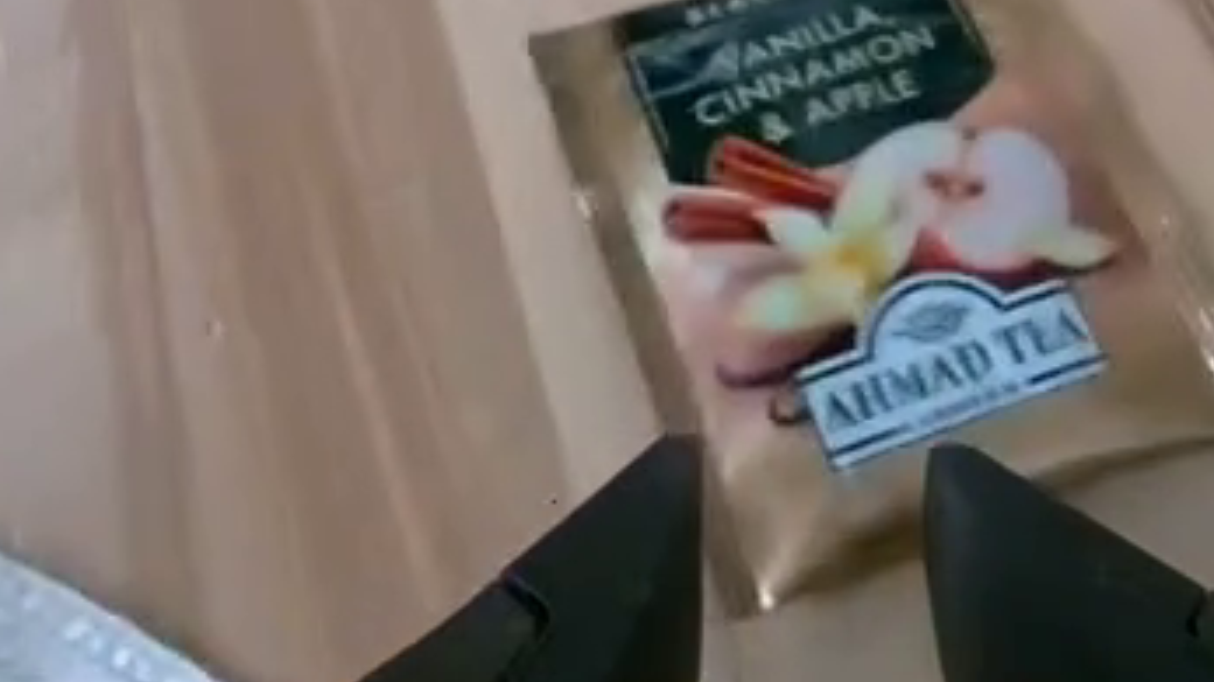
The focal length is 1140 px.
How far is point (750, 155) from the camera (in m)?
0.141
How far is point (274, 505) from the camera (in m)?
0.134
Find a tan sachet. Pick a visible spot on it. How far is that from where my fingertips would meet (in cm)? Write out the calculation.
Where the fingertips would meet: pixel (837, 501), depth ≈ 11.0 cm
Tan sachet: pixel (883, 211), depth ≈ 13.6 cm
Forward = object depth - fingertip depth = 13.6 - 11.0 = 2.6 cm
Right of the fingertips ≈ 0.8 cm
Down from the fingertips ≈ -3.0 cm
Total distance = sqrt(forward^2 + right^2 + down^2) = sqrt(2.6^2 + 0.8^2 + (-3.0)^2) = 4.0 cm
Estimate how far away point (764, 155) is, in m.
0.141
